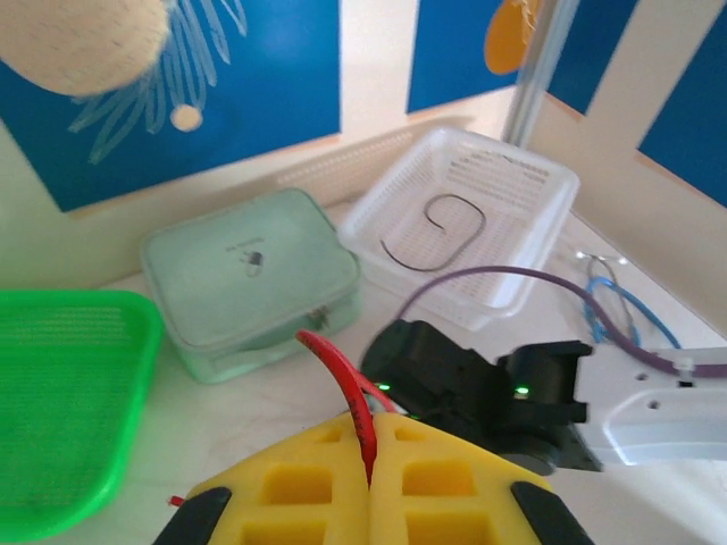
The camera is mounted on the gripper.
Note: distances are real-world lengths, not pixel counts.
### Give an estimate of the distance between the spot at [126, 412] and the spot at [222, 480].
17.8 in

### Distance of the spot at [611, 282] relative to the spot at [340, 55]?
21.1 in

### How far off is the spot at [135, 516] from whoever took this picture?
18.6 in

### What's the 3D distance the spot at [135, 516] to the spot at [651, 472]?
23.1 in

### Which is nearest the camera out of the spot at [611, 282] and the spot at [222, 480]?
the spot at [222, 480]

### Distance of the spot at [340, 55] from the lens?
24.8 in

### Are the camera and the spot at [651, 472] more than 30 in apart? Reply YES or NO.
NO

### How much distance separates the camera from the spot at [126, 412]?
17.6 in

